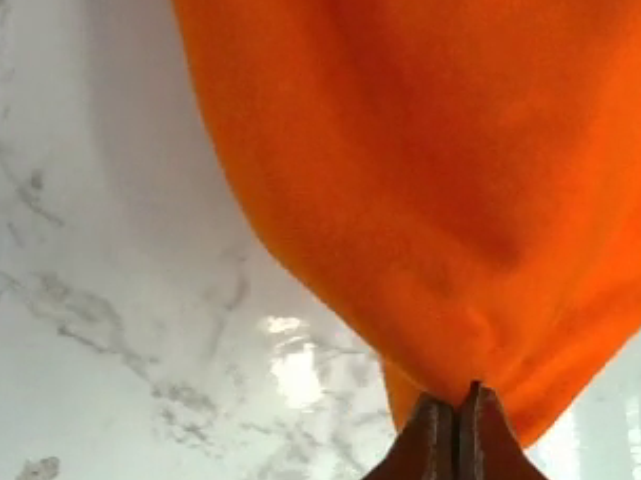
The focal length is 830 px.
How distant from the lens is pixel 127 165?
0.607 feet

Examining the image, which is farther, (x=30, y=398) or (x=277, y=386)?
(x=277, y=386)

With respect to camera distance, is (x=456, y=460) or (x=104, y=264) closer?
(x=456, y=460)

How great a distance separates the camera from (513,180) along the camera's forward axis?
0.538 feet

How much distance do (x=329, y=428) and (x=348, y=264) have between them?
78 mm

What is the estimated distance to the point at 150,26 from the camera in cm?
18.1

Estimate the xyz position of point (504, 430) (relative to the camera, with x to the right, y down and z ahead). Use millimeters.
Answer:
(26, 28, 116)

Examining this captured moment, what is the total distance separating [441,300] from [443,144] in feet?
0.110

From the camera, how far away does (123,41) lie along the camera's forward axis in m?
0.179

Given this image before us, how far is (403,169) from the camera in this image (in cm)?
16.8

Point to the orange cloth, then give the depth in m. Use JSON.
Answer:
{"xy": [580, 70], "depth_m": 0.171}

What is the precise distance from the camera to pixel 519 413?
17.1cm

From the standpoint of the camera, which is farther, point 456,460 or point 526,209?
point 526,209

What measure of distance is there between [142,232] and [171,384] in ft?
0.122

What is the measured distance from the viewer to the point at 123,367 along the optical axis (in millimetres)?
195

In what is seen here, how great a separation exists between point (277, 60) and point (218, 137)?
0.020 m

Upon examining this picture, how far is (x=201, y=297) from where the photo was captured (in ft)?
0.651

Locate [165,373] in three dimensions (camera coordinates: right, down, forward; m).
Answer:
(-0.035, 0.031, 0.199)
